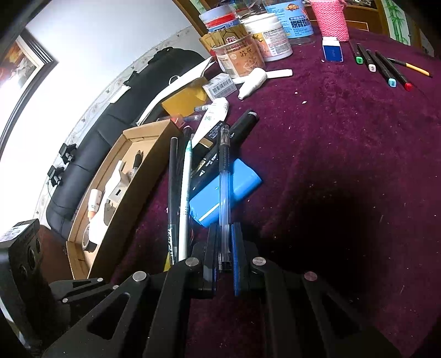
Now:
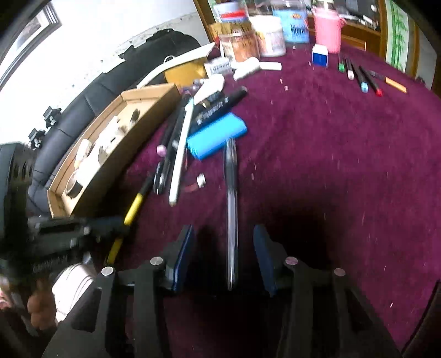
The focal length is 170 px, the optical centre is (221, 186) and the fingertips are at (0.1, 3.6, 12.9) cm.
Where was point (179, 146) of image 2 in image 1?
[181, 210]
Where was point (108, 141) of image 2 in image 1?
[114, 194]
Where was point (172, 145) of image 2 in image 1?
[176, 204]
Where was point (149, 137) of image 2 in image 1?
[158, 182]
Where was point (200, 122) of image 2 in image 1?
[203, 172]
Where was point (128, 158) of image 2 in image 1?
[138, 209]
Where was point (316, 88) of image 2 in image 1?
[340, 95]
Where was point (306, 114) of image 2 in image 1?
[336, 140]
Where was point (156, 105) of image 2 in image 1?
[157, 147]
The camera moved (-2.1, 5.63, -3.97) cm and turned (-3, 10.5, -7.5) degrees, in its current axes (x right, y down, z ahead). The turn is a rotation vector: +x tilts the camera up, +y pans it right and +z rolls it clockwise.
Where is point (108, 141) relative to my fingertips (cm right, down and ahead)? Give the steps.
Match in image 1: (114, 194)
Lens distortion: too large to triangulate
Estimated depth ≈ 24.8 cm
Right of the camera ≈ -20.4 cm
Down from the camera ≈ -8.1 cm
From the fingertips = (right, down, depth) − fingertips = (-20.4, -8.1, 24.8) − (0.1, 3.6, 12.9) = (-20.5, -11.7, 11.9) cm
Would the fingertips close on that exact spot? no
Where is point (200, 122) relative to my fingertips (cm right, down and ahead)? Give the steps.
Match in image 1: (203, 172)
Lens distortion: too large to triangulate
Estimated depth ≈ 20.6 cm
Right of the camera ≈ -2.7 cm
Down from the camera ≈ -8.2 cm
From the fingertips = (right, down, depth) − fingertips = (-2.7, -8.2, 20.6) − (0.1, 3.6, 12.9) = (-2.8, -11.8, 7.7) cm
Would the fingertips close on that exact spot? no
